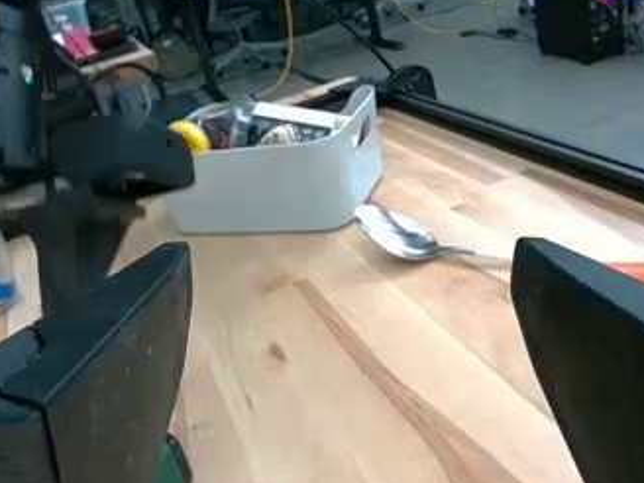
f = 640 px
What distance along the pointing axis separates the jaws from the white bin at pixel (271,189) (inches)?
15.2 inches.
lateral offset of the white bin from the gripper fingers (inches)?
Left 1.5 inches.
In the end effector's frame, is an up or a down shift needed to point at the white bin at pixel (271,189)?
Down.
